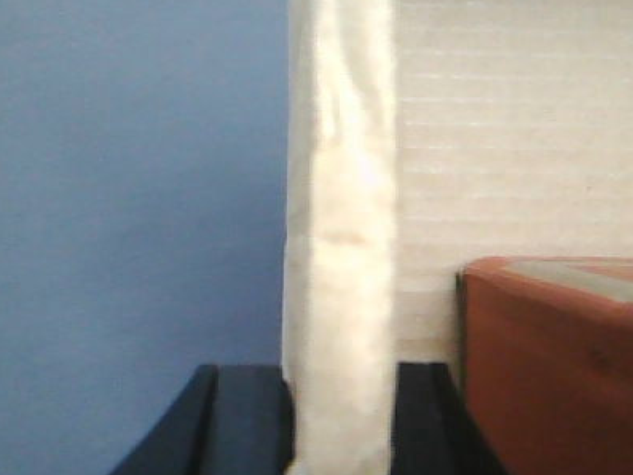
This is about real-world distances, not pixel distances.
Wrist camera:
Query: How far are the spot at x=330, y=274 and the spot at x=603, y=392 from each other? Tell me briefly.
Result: Around 7.7 cm, point to point.
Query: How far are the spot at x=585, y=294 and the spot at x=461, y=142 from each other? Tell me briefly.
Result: Around 11.7 cm, point to point.
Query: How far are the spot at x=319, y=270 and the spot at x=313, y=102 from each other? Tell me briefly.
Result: Around 2.1 cm, point to point.
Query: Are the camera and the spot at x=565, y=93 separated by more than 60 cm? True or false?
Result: false
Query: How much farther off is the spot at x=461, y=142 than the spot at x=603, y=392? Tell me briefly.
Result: It's 11.7 cm deeper.
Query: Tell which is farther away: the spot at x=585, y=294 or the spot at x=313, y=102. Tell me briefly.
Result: The spot at x=585, y=294 is more distant.
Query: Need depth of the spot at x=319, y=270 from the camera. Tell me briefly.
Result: I'd estimate 9.5 cm.
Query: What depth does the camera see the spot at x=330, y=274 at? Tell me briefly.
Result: I'd say 9.5 cm.
